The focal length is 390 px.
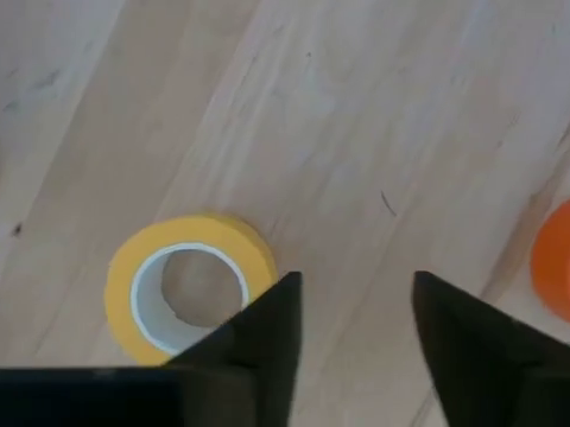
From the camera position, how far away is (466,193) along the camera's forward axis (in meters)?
0.156

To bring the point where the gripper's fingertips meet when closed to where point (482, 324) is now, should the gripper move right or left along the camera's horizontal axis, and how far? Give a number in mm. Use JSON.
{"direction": "right", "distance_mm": 17}

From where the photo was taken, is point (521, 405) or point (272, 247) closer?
point (521, 405)

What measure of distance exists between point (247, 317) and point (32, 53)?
0.153 meters

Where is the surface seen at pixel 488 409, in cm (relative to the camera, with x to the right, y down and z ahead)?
(3.6, 3.4, 6.3)

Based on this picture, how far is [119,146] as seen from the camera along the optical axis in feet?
0.537

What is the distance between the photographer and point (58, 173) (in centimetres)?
16.6

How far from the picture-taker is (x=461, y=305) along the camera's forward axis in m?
0.079

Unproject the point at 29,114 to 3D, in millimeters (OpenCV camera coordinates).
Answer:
(-103, -40, 165)

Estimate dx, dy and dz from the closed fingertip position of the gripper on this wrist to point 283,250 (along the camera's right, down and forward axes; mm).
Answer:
(-21, -5, 54)

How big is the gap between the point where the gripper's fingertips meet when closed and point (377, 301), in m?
0.059

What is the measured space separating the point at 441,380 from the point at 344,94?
0.114 m

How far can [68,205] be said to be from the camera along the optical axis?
16.6cm

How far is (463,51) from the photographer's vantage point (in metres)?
0.152

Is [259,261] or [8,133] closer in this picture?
[259,261]

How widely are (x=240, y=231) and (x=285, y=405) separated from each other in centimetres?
7.0

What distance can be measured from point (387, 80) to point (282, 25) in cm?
4.8

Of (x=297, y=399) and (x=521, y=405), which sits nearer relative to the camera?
(x=521, y=405)

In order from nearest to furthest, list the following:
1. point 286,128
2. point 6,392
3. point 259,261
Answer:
point 6,392 → point 259,261 → point 286,128

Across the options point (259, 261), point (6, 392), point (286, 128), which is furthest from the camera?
point (286, 128)

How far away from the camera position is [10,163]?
167mm

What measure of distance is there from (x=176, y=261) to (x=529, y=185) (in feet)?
0.500

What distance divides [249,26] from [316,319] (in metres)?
0.124

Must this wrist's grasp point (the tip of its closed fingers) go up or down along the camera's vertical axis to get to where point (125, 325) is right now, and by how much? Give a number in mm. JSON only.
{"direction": "down", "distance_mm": 20}

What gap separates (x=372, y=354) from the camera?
162mm

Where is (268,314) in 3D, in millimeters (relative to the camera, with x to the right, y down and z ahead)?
(-3, 20, 78)

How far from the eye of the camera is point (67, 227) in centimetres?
16.7
